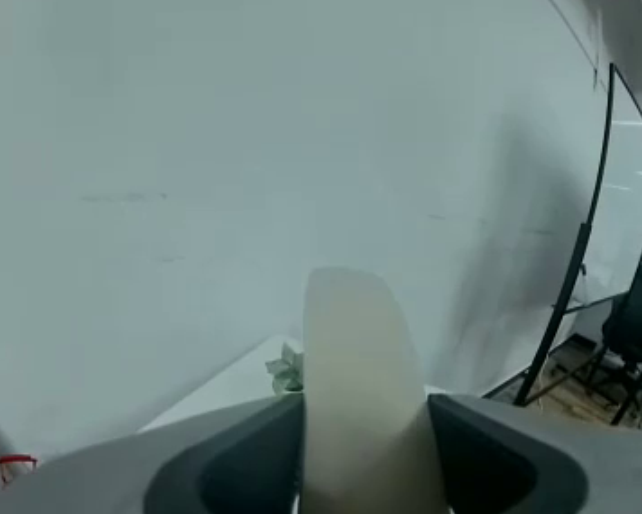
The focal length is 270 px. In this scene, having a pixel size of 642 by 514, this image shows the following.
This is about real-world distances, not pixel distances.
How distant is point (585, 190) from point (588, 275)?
98.1 cm

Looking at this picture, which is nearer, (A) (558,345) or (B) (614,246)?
(B) (614,246)

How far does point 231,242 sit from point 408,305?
53.2 centimetres

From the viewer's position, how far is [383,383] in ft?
0.308

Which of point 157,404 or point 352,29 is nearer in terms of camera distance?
point 352,29

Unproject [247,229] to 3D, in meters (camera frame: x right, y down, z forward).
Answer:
(-0.143, -0.053, 0.531)

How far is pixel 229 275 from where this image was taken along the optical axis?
0.543m

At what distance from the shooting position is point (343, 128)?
543 millimetres

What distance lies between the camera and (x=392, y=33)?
0.505m

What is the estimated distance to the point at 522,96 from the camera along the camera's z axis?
72.5 cm

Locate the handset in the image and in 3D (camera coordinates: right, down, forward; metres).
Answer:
(365, 482), at (0.012, 0.073, 0.072)

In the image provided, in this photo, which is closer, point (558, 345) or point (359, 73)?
point (359, 73)

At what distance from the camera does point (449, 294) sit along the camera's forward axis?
2.799 ft

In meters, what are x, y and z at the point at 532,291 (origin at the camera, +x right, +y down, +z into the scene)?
(1.094, 0.180, 1.154)

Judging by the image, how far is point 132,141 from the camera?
1.329 ft

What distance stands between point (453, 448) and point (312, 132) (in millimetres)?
552

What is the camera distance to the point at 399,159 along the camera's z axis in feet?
2.024

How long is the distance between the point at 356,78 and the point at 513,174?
2.275 feet
